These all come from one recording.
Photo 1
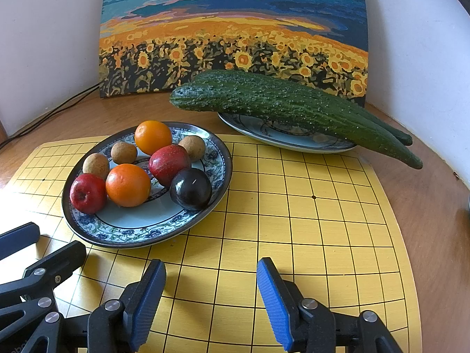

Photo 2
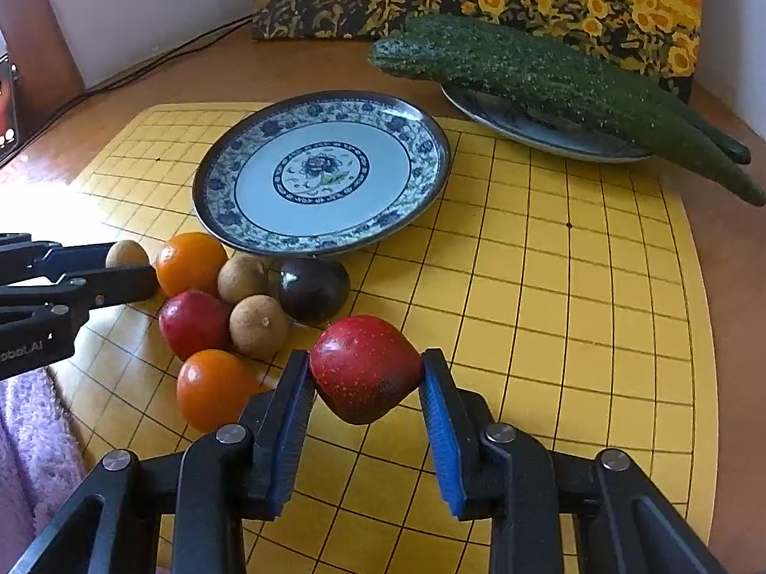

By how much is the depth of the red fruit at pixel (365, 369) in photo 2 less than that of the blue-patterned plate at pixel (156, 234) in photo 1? 1.3 inches
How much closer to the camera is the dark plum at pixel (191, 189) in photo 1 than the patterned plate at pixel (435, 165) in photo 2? 2.9 inches
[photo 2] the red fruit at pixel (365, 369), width 1.2 inches
